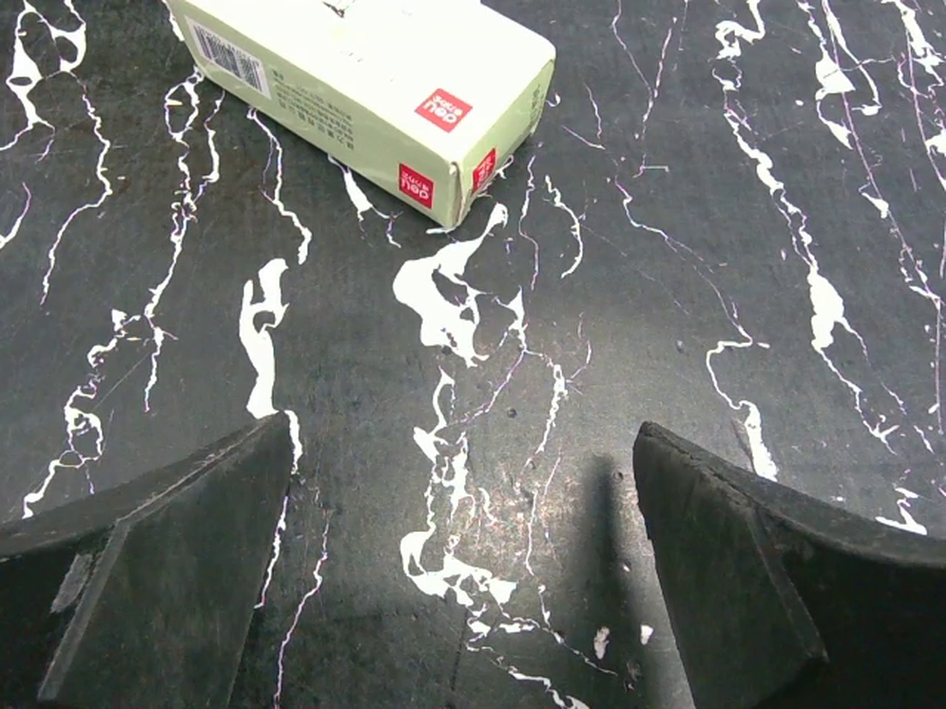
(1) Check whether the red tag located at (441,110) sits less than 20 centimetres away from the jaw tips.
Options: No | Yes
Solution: Yes
